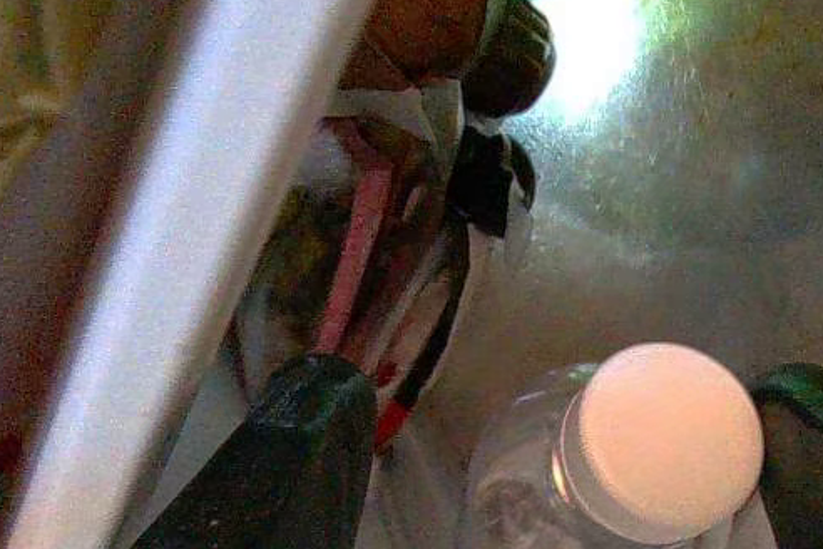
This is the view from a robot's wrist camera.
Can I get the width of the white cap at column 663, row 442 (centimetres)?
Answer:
2.8
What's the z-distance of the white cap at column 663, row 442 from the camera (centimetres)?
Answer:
9.1
